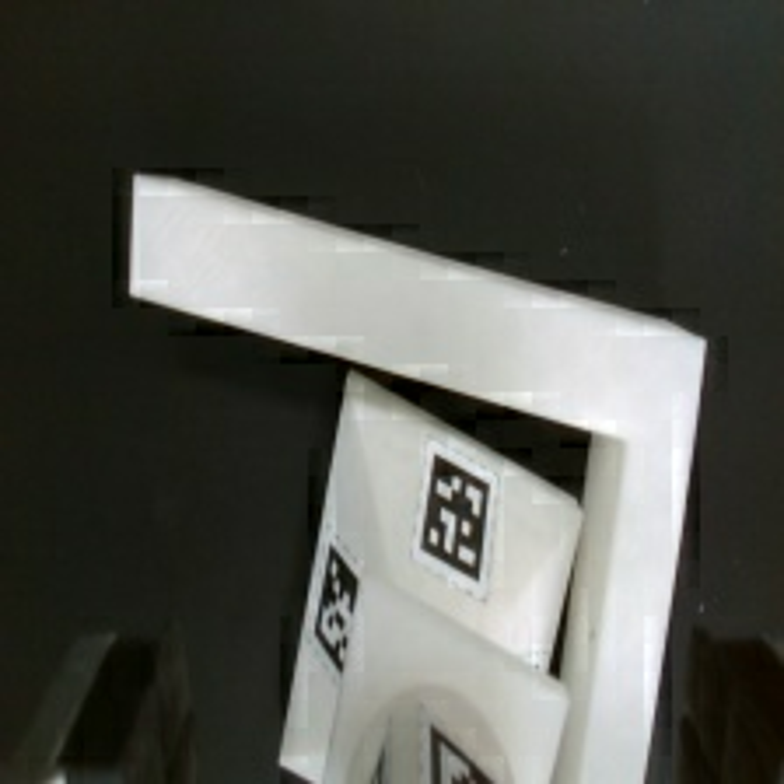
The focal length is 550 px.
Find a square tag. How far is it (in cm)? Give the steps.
Location: (460, 502)
Endpoints: (417, 515), (490, 523)
Span in the image = sqrt((490 - 417)^2 + (523 - 515)^2) = 73 px
Real span ≈ 2.3 cm
Distance = focal length * real span / span in the image = 550 * 2.3 / 73 = 17.3 cm
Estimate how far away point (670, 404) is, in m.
0.167
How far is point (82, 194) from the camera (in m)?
0.190
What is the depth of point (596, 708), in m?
0.174
